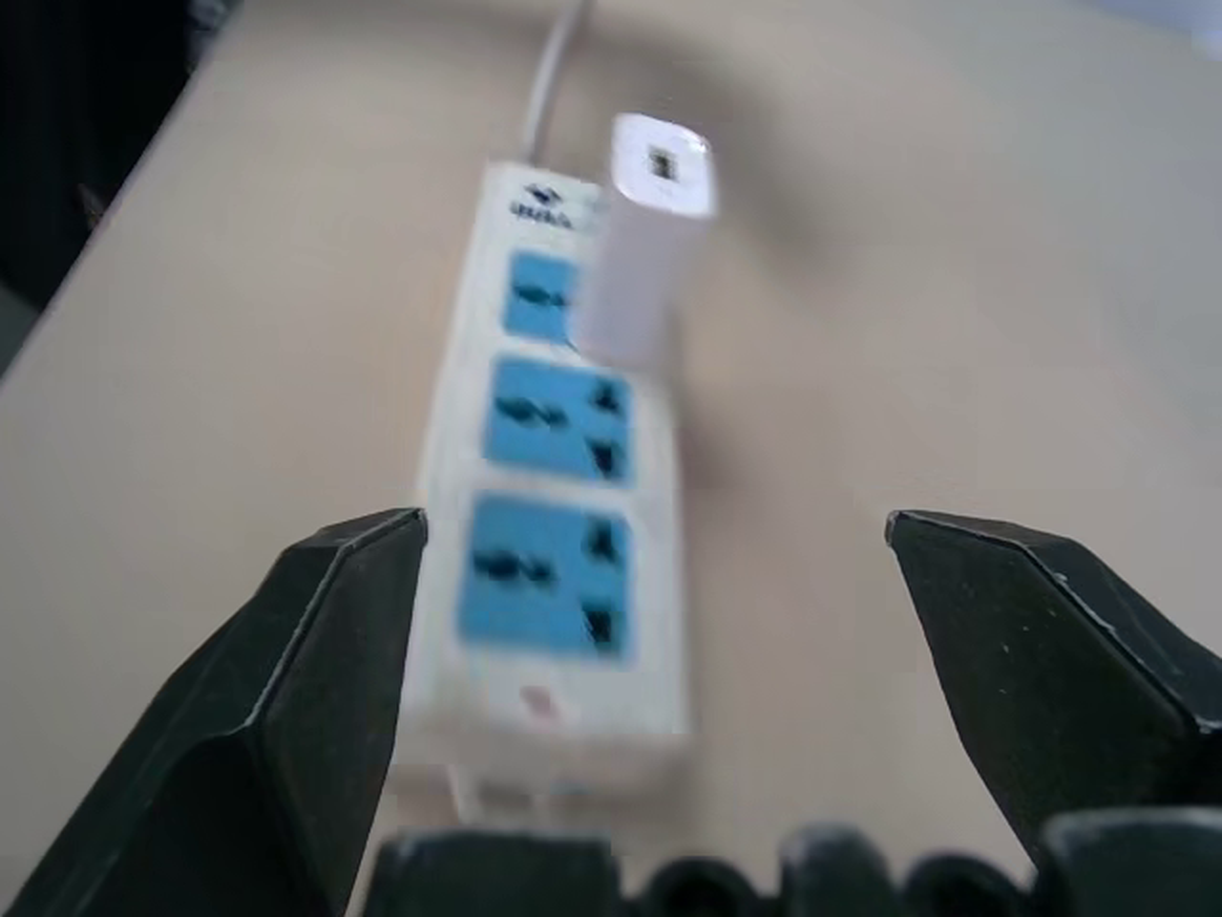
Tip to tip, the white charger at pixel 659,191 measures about 5.9 centimeters.
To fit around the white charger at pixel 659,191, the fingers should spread 2.3 centimeters.
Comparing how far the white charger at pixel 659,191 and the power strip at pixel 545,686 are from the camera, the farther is the white charger.
